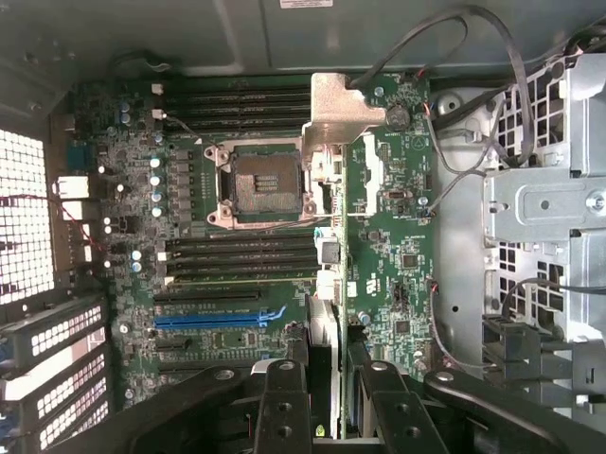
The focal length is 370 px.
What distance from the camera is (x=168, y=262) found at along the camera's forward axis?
315 mm

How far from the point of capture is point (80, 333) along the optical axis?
280 mm

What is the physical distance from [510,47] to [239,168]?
0.212 m

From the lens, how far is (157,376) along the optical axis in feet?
1.070

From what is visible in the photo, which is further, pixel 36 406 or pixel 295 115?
pixel 295 115

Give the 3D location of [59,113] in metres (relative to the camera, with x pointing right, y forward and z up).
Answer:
(-0.192, 0.291, 0.093)

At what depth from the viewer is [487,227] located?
9.90 inches

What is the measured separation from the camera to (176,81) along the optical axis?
31.1 cm

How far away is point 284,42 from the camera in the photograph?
0.260 m

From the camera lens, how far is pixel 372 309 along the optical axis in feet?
1.072

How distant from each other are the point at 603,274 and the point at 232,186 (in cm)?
27.9

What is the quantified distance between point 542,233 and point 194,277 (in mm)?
263

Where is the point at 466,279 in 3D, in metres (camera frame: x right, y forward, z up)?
(0.152, 0.343, -0.044)

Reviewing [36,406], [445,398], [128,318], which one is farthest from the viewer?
[128,318]

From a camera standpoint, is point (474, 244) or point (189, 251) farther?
point (474, 244)

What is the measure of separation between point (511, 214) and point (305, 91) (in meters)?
0.186

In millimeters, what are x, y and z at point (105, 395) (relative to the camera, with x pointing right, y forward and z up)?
(-166, 312, -139)

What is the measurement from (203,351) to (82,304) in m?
0.104

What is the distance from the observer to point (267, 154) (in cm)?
31.6

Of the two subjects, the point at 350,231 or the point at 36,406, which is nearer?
the point at 36,406

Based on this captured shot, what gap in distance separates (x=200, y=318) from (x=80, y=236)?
119 mm

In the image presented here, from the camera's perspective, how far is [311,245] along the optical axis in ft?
1.045

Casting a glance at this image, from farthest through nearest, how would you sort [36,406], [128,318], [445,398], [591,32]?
[128,318] → [591,32] → [36,406] → [445,398]
